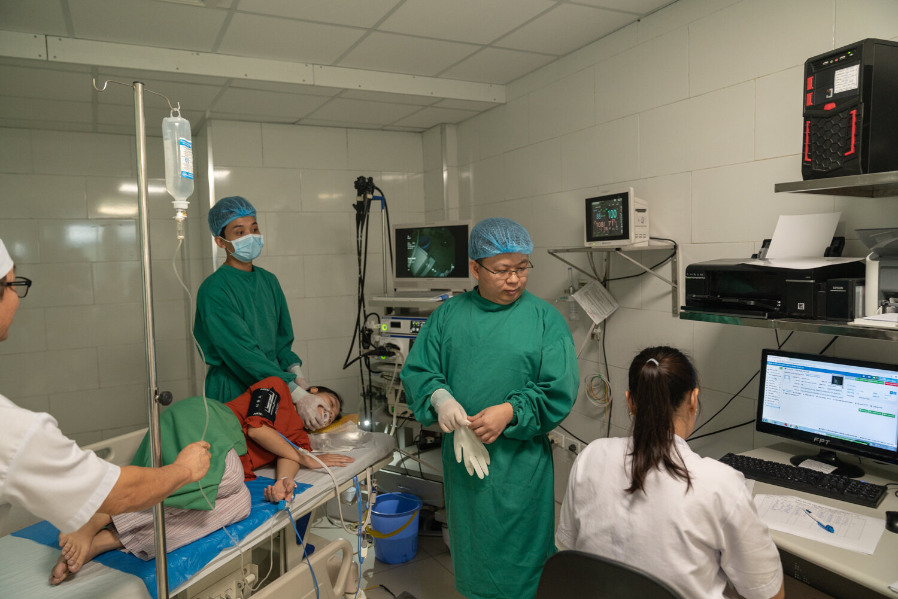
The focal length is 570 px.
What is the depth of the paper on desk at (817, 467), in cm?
183.7
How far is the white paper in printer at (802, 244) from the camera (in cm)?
182.1
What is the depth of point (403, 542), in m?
2.811
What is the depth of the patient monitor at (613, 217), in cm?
247.7
